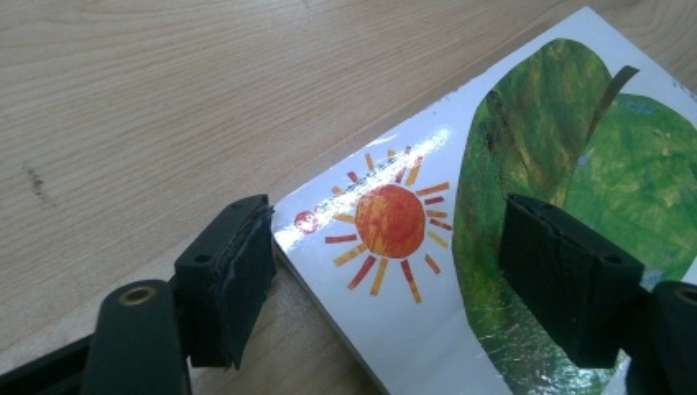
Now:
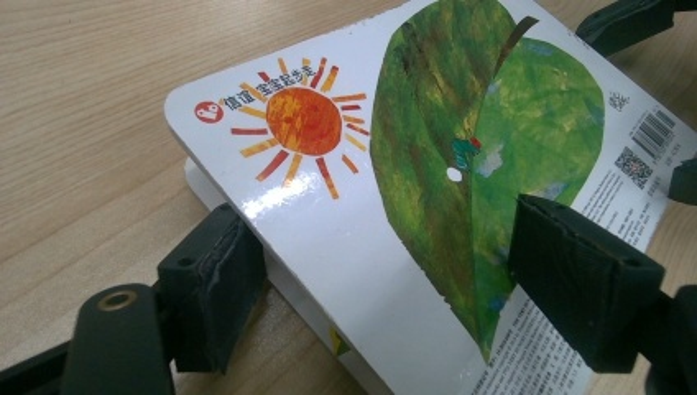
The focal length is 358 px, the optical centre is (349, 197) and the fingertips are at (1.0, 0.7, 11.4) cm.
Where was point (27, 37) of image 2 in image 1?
[135, 58]
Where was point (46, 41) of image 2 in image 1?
[151, 63]
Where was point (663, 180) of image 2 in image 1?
out of view
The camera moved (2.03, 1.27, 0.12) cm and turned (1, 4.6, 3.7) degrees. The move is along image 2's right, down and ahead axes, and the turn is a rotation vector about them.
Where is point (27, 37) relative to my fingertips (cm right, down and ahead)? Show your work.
Match in image 1: (135, 58)
Lens distortion: small
Without the rotation = (135, 58) rotated by (-1, -4.6, -3.7) degrees = (87, 73)
Shift in x = 87 − 27 = 60 px
Pixels from centre = 87 − 349 = -262 px
Depth = (focal length × move right − pixels from centre × move ahead) / shift = (358 × 2.03 − (-262) × 0.12) / 60 = (726.74 − (-31.44)) / 60 = 758.18 / 60 = 12.6 cm
Right of the camera = (x − centre x) × depth / focal length = (27 − 349) × 12.6 / 358 = -11.3 cm
Down from the camera = (y − centre y) × depth / focal length = (37 − 197) × 12.6 / 358 = -5.6 cm
From the fingertips = (right, down, depth) − fingertips = (-11.3, -5.6, 12.6) − (1.0, 0.7, 11.4) = (-12.3, -6.3, 1.2) cm
Would the fingertips close on that exact spot? no
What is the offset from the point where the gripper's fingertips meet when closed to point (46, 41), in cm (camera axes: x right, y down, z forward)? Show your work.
Match in image 1: (151, 63)
Lens distortion: small
Without the rotation = (151, 63) rotated by (-1, -4.6, -3.7) degrees = (104, 78)
Shift in x = 104 − 46 = 58 px
Pixels from centre = 104 − 349 = -245 px
Depth = (focal length × move right − pixels from centre × move ahead) / shift = (358 × 2.03 − (-245) × 0.12) / 58 = (726.74 − (-29.4)) / 58 = 756.14 / 58 = 13.0 cm
Right of the camera = (x − centre x) × depth / focal length = (46 − 349) × 13.0 / 358 = -11.0 cm
Down from the camera = (y − centre y) × depth / focal length = (41 − 197) × 13.0 / 358 = -5.7 cm
From the fingertips = (right, down, depth) − fingertips = (-11.0, -5.7, 13.0) − (1.0, 0.7, 11.4) = (-12.0, -6.4, 1.6) cm
Would the fingertips close on that exact spot? no
